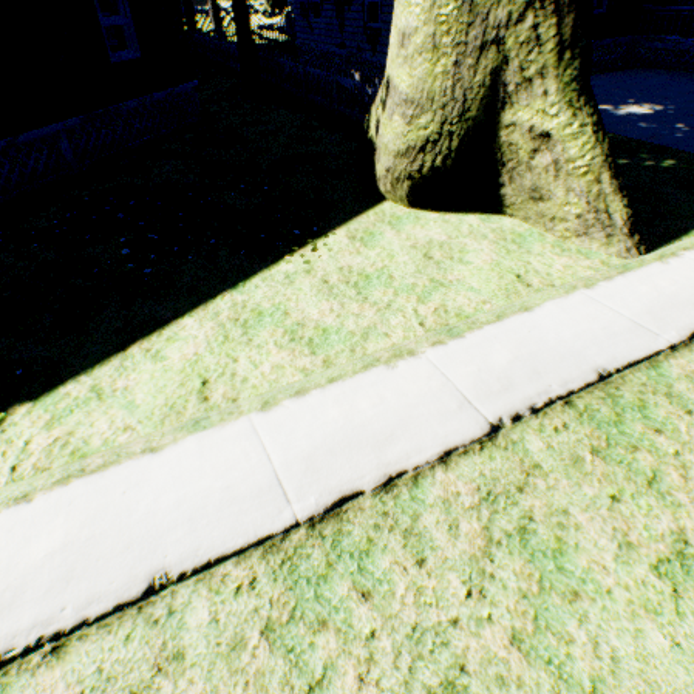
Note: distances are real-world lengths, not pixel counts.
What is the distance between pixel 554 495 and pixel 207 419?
286 centimetres

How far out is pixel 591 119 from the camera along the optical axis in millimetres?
6327

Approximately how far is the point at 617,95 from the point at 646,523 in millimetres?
15217

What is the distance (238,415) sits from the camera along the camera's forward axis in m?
4.49

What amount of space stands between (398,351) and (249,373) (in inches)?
59.6

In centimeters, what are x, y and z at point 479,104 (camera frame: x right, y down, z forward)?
(195, -358, 686)

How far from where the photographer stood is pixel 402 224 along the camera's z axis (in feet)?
25.1

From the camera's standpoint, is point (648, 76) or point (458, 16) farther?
point (648, 76)

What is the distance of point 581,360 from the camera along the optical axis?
4.78 m

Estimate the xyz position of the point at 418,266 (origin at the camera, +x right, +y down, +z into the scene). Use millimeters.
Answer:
(962, -1106, 6581)

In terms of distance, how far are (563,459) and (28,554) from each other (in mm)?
3885

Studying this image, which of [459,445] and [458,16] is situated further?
[458,16]

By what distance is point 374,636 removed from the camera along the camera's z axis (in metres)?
3.06

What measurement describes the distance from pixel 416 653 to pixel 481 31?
281 inches

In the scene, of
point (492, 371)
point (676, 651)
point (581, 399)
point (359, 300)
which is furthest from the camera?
point (359, 300)

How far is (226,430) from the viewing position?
437 cm

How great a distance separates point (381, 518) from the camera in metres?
3.63

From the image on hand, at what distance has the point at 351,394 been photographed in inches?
182

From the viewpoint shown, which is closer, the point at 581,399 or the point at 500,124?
the point at 581,399

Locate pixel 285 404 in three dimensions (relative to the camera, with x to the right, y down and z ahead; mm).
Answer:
(-556, 492, 4572)

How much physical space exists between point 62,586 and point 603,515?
3614 mm

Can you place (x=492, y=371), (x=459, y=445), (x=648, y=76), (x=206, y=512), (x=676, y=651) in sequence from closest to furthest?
(x=676, y=651), (x=206, y=512), (x=459, y=445), (x=492, y=371), (x=648, y=76)

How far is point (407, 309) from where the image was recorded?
5.80 metres
